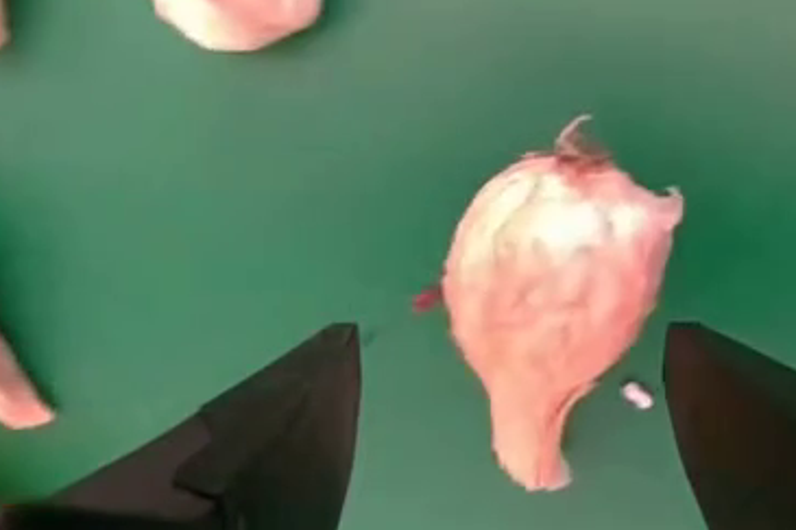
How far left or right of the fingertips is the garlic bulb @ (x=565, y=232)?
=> 0.7 cm right.
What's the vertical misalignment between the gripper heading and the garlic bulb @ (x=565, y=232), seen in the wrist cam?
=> 1.7 cm up.
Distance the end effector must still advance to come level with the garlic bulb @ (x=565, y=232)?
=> 0.6 cm.
